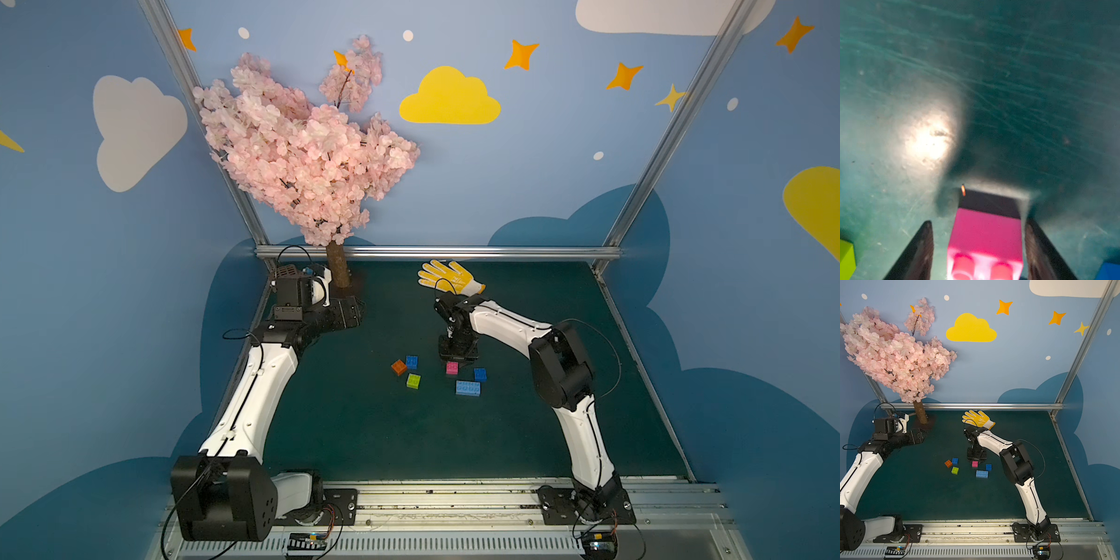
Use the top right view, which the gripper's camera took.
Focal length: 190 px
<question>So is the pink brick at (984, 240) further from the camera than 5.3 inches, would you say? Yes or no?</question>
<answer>no</answer>
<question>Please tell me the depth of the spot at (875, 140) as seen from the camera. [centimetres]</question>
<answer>roughly 8.3 centimetres</answer>
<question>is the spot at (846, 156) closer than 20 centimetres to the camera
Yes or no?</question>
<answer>yes</answer>
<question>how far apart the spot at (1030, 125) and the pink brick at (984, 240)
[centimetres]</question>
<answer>roughly 4.9 centimetres</answer>
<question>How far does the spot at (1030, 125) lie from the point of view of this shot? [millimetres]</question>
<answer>roughly 71 millimetres</answer>
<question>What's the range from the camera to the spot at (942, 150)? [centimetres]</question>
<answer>roughly 8.2 centimetres</answer>
